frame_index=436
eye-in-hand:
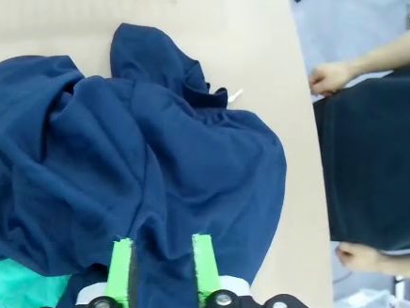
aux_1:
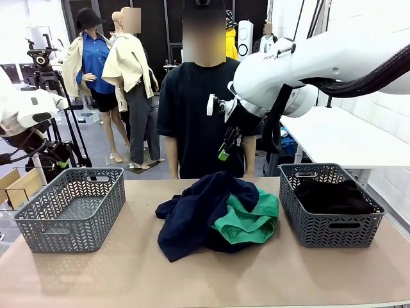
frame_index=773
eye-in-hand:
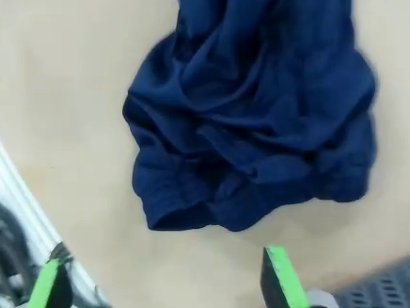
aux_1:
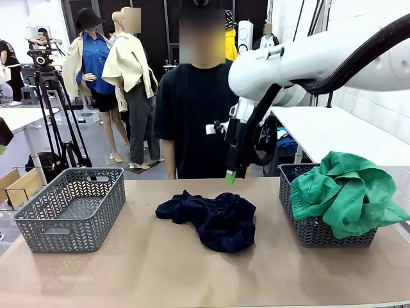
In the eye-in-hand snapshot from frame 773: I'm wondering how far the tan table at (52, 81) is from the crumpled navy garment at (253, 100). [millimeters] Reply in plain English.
The crumpled navy garment at (253, 100) and the tan table at (52, 81) are 219mm apart.
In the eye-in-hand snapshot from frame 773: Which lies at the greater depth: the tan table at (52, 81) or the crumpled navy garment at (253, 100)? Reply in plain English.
Measured from the camera, the farther of the tan table at (52, 81) and the crumpled navy garment at (253, 100) is the tan table.
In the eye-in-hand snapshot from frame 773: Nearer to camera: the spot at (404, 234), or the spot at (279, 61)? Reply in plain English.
Out of the spot at (404, 234) and the spot at (279, 61), closest to the camera is the spot at (279, 61).
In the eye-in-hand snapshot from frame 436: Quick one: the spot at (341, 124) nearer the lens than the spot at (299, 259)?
No.
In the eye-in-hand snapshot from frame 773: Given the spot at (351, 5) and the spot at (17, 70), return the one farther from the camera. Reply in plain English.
From the camera's viewpoint, the farther of the spot at (351, 5) and the spot at (17, 70) is the spot at (17, 70).
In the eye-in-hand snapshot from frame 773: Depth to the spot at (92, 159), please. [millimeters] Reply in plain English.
Looking through the camera, the spot at (92, 159) is about 354mm away.
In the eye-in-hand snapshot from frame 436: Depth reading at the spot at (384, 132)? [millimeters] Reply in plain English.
In camera coordinates, the spot at (384, 132) has a depth of 530mm.
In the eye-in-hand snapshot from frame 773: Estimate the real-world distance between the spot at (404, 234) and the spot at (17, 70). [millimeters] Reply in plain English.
The 3D distance between the spot at (404, 234) and the spot at (17, 70) comes to 460mm.
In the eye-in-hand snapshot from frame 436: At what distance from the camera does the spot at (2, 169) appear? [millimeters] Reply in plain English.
The distance between the camera and the spot at (2, 169) comes out to 249mm.
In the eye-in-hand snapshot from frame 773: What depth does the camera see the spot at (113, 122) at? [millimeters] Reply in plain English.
The photo places the spot at (113, 122) at a depth of 338mm.
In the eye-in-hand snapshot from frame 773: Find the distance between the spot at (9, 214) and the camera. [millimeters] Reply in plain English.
Seen from the camera, the spot at (9, 214) lies at a depth of 579mm.
